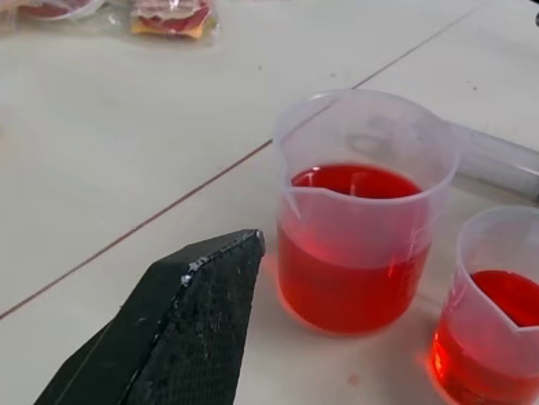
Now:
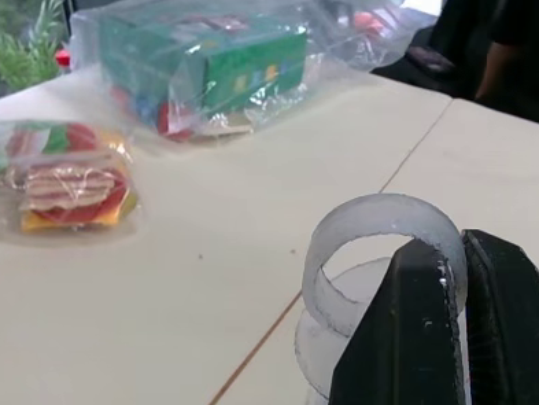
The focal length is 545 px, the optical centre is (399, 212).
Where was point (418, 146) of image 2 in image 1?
[459, 21]
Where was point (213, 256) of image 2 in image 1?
[270, 69]
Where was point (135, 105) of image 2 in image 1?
out of view
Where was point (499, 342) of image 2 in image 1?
on the gripper
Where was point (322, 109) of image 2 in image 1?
out of view
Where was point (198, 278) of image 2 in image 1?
[256, 80]
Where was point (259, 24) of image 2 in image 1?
out of view
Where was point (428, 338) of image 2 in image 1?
on the gripper
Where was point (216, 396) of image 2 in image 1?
[258, 147]
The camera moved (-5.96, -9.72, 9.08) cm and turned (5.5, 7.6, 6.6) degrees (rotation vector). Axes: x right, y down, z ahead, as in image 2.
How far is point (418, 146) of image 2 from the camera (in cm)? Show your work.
Match in image 1: (459, 21)
Lens distortion: small
Without the rotation = (459, 21) rotated by (-5.5, -7.6, -6.6) degrees = (367, 77)
Disparity in y = 77 - 146 = -69 px
Pixels from centre = 77 - 212 = -135 px
Depth = (focal length * move down - pixels from centre * move ahead) / disparity = (545 * (-9.72) - (-135) * 9.08) / (-69) = (-5297.4 - (-1225.8)) / (-69) = -4071.6 / (-69) = 59.0 cm
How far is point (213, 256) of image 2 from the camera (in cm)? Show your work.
Match in image 1: (270, 69)
Lens distortion: small
Without the rotation = (270, 69) rotated by (-5.5, -7.6, -6.6) degrees = (181, 139)
Disparity in y = 139 - 256 = -117 px
Pixels from centre = 139 - 212 = -73 px
Depth = (focal length * move down - pixels from centre * move ahead) / disparity = (545 * (-9.72) - (-73) * 9.08) / (-117) = (-5297.4 - (-662.84)) / (-117) = -4634.56 / (-117) = 39.6 cm
